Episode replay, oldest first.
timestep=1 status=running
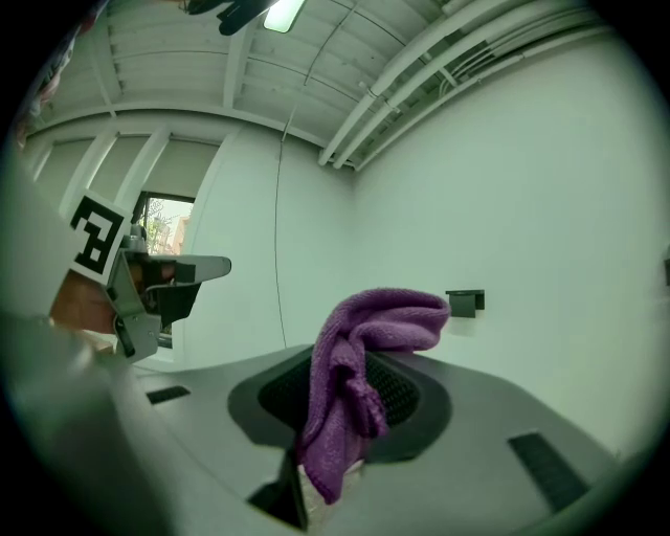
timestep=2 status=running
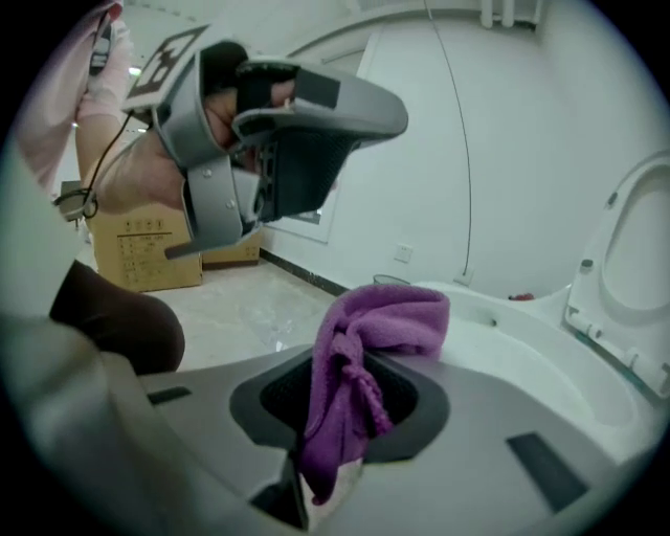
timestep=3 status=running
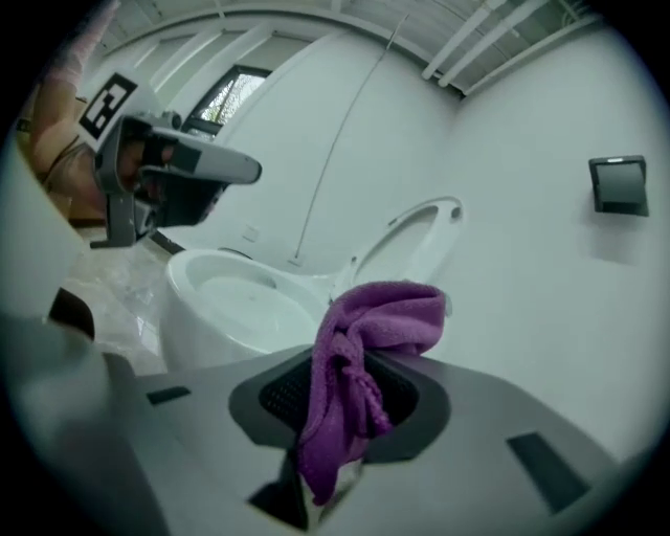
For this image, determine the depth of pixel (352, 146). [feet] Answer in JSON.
{"value_ft": 3.0}
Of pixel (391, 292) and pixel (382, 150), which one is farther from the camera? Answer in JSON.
{"value": "pixel (382, 150)"}
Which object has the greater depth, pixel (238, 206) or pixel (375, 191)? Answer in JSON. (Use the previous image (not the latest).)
{"value": "pixel (375, 191)"}
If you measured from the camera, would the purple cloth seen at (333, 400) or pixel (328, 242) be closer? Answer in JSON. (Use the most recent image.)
{"value": "purple cloth seen at (333, 400)"}
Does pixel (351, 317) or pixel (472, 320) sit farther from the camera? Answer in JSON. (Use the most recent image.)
{"value": "pixel (472, 320)"}
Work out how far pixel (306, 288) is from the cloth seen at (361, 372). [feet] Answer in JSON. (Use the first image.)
{"value_ft": 4.5}
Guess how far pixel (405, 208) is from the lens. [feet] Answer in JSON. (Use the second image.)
{"value_ft": 2.7}
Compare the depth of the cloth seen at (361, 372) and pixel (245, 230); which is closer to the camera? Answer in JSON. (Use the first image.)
{"value": "cloth seen at (361, 372)"}
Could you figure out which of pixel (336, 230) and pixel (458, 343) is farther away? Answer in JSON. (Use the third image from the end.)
{"value": "pixel (336, 230)"}
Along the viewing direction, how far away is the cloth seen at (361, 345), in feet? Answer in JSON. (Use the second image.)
{"value_ft": 0.3}
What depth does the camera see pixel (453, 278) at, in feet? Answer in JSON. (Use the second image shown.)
{"value_ft": 2.3}
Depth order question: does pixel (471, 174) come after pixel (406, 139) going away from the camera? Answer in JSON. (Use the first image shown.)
{"value": false}
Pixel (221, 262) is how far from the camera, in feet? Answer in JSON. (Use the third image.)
{"value_ft": 1.2}
